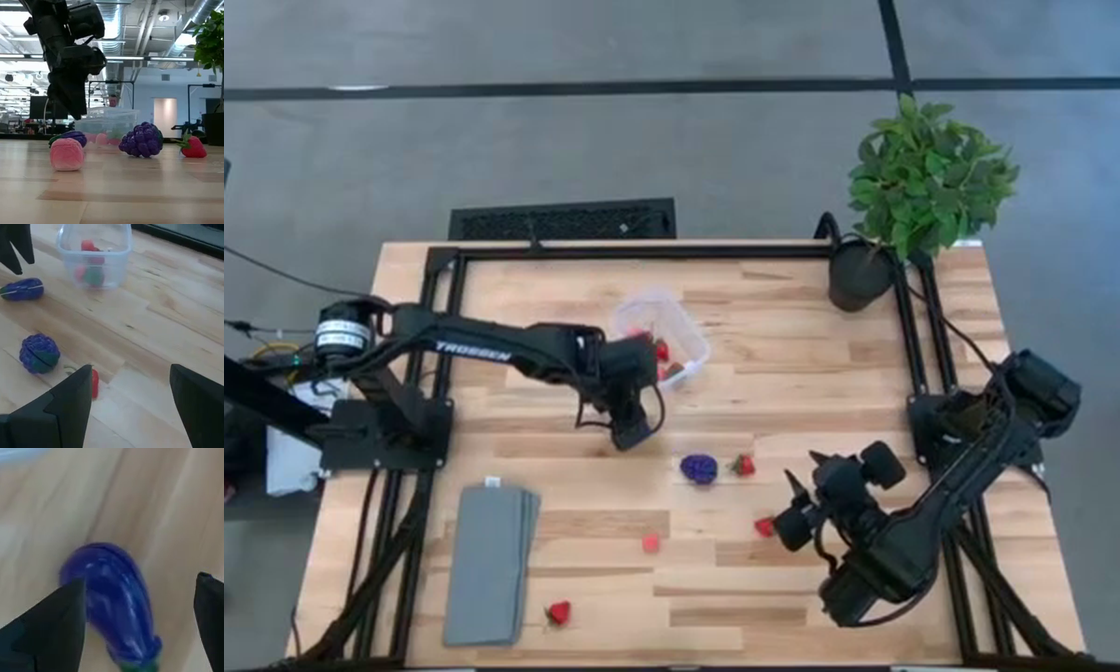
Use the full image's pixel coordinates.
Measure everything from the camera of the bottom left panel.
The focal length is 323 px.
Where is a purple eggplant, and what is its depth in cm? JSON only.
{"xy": [114, 599], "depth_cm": 14.1}
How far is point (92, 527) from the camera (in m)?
0.168
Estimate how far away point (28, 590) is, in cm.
16.3
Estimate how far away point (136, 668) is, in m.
0.148
